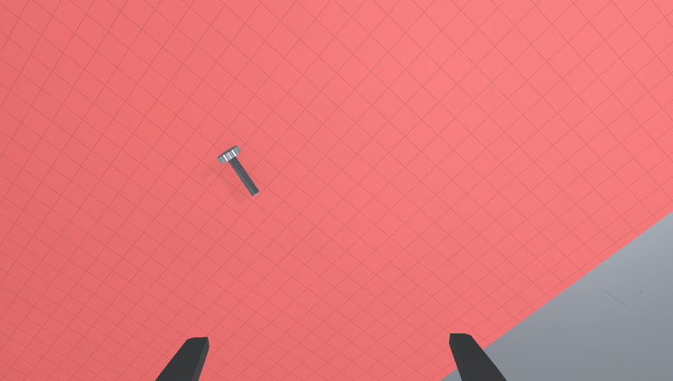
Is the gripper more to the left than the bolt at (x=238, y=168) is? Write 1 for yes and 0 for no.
0
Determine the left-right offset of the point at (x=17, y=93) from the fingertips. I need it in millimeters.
Left: 156 millimeters
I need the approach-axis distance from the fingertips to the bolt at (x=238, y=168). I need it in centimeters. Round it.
11 centimeters
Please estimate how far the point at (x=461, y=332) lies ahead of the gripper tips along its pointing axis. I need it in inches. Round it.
4 inches
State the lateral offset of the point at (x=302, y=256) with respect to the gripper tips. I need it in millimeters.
Left: 15 millimeters
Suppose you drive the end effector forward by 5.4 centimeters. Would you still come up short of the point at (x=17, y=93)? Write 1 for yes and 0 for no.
1
